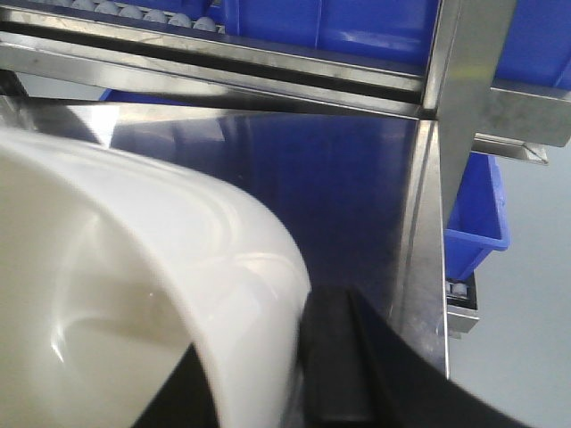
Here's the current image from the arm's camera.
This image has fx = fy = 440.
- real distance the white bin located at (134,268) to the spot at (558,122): 20.7 inches.
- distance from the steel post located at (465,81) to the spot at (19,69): 22.5 inches.
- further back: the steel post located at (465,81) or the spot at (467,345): The spot at (467,345).
